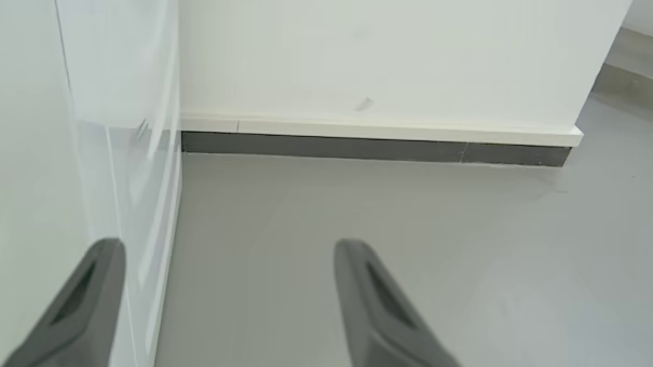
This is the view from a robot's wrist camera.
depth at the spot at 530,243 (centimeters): 88.8
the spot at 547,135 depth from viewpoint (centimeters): 100.5
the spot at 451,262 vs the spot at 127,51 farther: spot at 451,262
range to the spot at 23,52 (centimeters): 21.4
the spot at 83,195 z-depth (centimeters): 26.4
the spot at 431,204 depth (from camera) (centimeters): 92.8
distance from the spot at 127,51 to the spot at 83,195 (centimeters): 14.2
